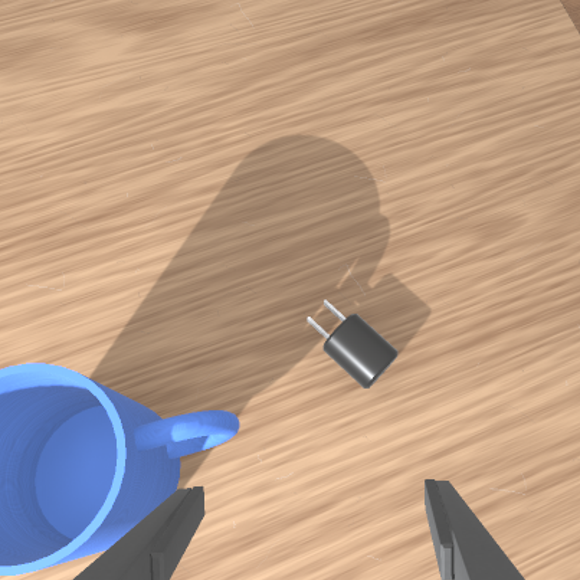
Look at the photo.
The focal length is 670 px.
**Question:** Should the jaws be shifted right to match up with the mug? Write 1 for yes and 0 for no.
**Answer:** 0

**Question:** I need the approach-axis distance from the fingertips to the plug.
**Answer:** 213 millimeters

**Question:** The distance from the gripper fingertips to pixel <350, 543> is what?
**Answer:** 228 millimeters

